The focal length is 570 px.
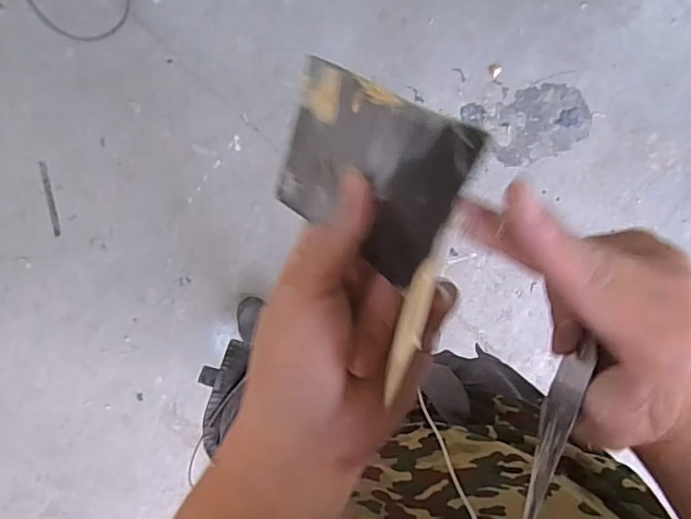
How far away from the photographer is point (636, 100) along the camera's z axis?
4.254 ft

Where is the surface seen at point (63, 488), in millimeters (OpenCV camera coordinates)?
(-653, 532, 1351)

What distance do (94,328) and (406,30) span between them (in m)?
1.01

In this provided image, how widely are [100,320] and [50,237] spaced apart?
0.730ft

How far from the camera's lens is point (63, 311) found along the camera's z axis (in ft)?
4.44

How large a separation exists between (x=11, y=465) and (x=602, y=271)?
1513 millimetres

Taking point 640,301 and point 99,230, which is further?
point 99,230

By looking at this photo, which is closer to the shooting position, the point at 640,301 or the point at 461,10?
the point at 640,301

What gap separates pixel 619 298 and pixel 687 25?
1.42 m

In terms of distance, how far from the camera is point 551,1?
130.6 cm

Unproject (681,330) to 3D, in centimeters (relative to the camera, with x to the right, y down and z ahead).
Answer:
(12.6, 2.7, 20.6)

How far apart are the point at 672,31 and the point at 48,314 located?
1601 mm

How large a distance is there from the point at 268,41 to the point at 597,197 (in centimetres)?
84.6

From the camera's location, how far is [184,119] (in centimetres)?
136.5

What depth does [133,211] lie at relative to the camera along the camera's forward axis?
137.3cm

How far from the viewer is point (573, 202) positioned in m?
1.28

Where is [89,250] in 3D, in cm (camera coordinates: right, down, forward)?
(-59.8, -2.1, 136.0)

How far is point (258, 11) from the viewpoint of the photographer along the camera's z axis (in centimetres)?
135.4

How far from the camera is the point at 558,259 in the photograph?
0.635ft

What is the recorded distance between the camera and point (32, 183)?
1.36 m

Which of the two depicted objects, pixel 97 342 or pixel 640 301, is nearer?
pixel 640 301
